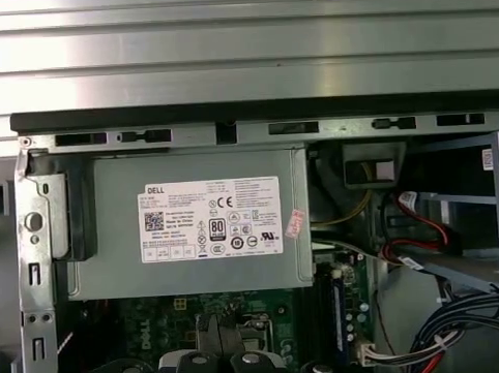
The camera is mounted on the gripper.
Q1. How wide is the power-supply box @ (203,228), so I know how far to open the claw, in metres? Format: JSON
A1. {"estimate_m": 0.076}

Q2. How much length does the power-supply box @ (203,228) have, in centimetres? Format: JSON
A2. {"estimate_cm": 11.3}

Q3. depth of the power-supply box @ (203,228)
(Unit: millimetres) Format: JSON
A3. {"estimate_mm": 222}

